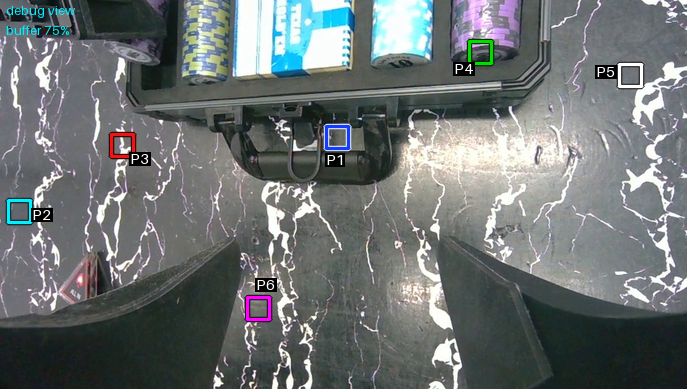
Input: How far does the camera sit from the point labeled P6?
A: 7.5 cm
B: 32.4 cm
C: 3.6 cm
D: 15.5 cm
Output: B
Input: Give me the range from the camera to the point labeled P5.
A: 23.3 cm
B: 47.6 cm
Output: A
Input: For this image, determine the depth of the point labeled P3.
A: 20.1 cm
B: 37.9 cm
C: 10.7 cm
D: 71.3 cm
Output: B
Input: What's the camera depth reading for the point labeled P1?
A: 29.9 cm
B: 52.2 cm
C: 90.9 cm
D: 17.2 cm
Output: A
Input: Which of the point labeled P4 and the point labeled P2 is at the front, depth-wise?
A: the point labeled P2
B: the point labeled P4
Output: B
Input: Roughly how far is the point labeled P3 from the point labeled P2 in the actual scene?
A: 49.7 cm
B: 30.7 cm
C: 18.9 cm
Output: C
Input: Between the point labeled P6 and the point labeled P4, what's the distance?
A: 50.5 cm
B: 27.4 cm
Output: B
